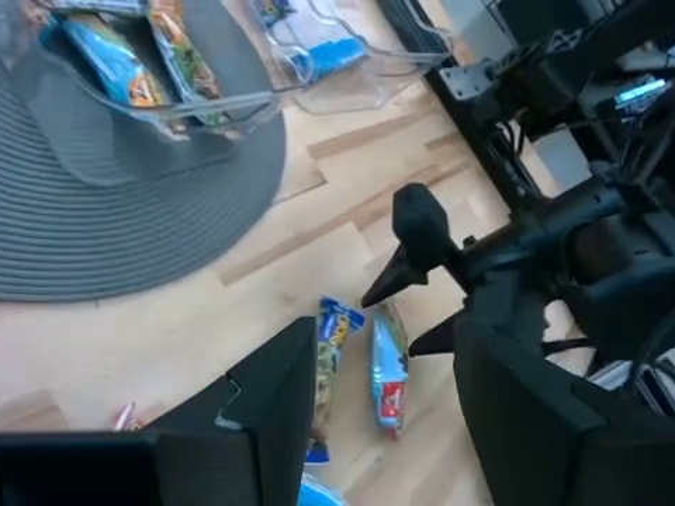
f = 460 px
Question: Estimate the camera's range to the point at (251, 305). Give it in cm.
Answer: 35.8 cm from the camera.

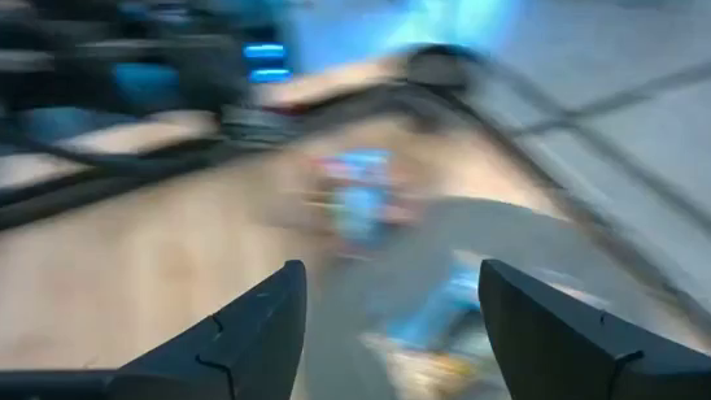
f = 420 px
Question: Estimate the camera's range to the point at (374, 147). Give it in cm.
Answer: 65.5 cm from the camera.

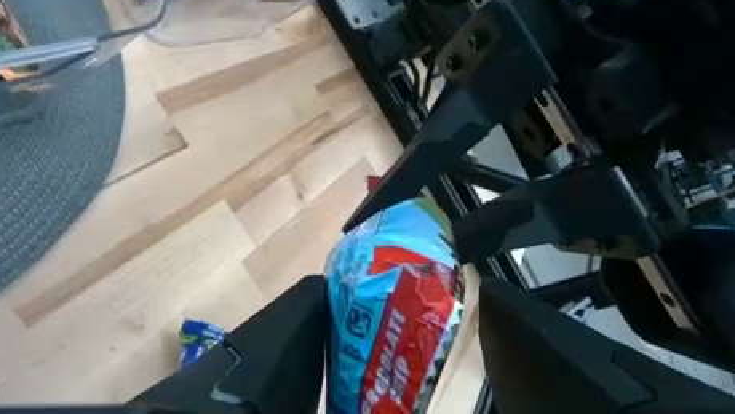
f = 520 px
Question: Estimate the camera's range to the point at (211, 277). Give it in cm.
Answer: 34.7 cm from the camera.

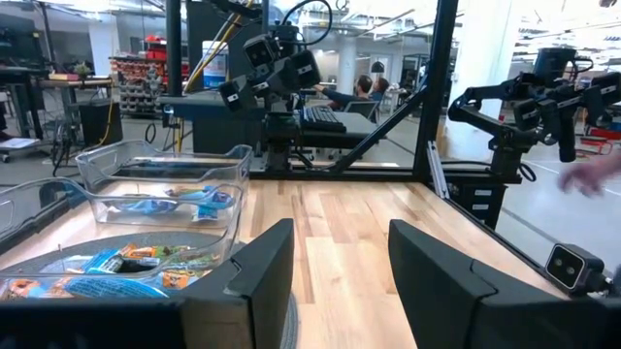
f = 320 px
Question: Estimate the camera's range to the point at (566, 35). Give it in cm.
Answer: 359.0 cm from the camera.

